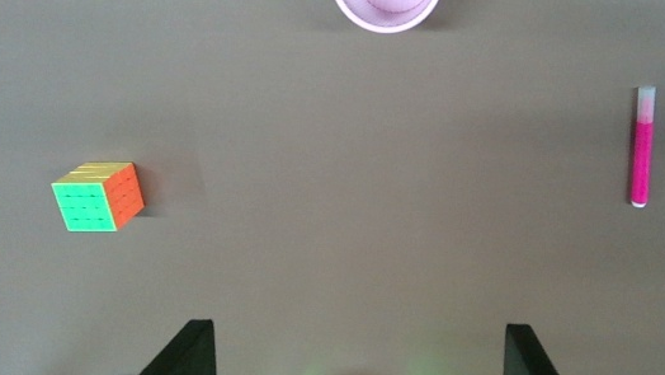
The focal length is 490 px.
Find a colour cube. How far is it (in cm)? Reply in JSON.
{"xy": [98, 195], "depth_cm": 52.9}
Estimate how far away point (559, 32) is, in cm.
47.7
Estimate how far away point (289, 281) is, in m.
0.623
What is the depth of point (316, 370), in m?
0.680
